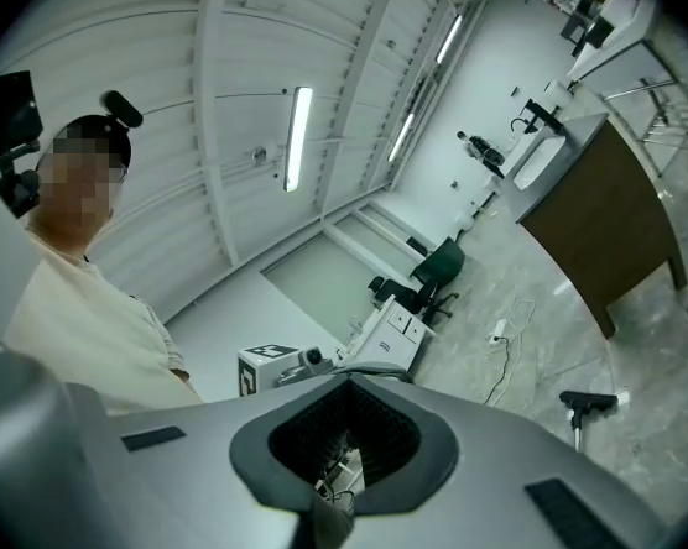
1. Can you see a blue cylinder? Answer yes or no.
no
